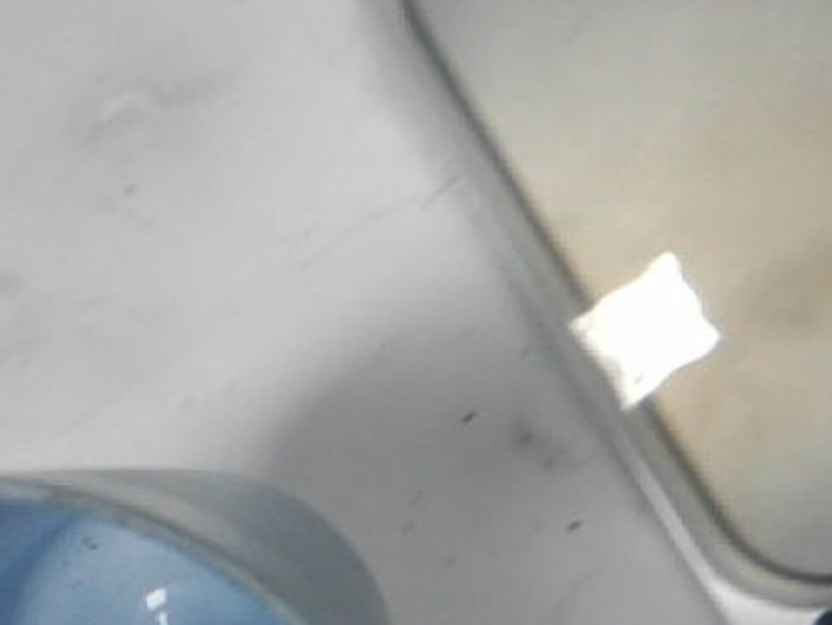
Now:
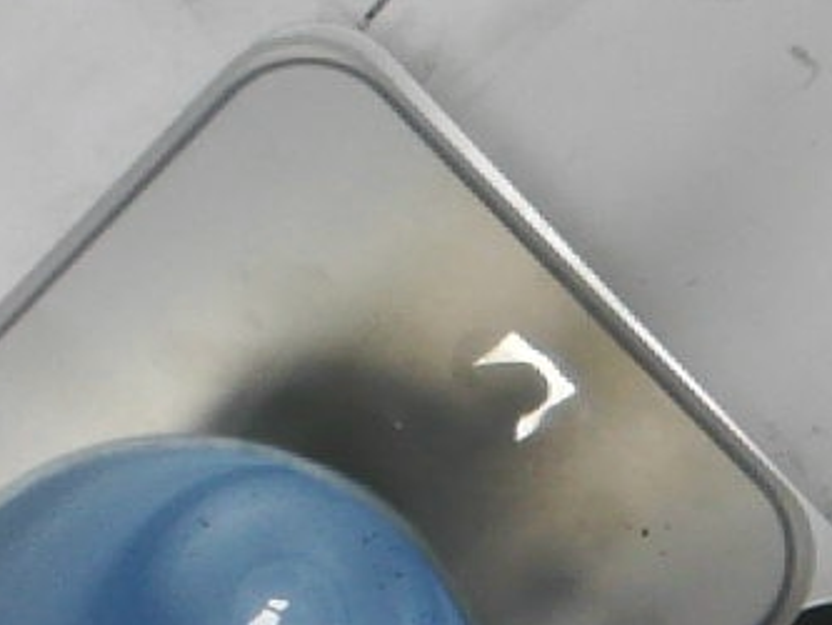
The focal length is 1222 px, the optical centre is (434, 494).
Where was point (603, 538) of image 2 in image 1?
out of view
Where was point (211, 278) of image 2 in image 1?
out of view
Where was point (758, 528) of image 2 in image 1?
out of view
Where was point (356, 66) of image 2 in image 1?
out of view
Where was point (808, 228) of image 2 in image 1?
out of view
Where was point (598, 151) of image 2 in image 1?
out of view
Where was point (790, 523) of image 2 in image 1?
out of view
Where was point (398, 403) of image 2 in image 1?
out of view
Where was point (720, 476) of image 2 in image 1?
out of view
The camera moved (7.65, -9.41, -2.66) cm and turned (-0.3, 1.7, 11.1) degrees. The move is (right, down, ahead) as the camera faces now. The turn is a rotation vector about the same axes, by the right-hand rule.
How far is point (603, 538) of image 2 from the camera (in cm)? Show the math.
In image 1: out of view, so can't triangulate
Estimated depth ≈ 22.5 cm
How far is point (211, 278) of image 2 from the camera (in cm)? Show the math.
In image 1: out of view, so can't triangulate
Estimated depth ≈ 22.2 cm
